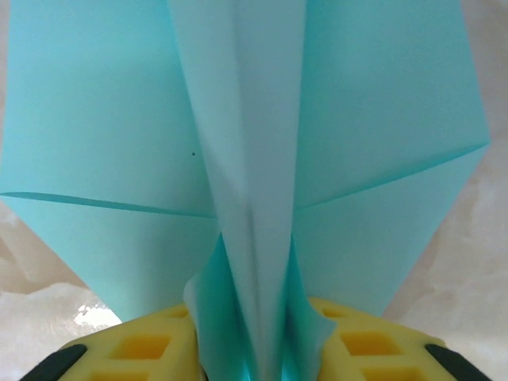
Give the depth of the paper plane at 254,143 relative to the camera. Use centimetres. No need to be exact.
around 9 cm

what correction lines the end effector up with the paper plane at 254,143? horizontal and vertical
Use centimetres. No need to be exact.
0 cm to the left; 5 cm up

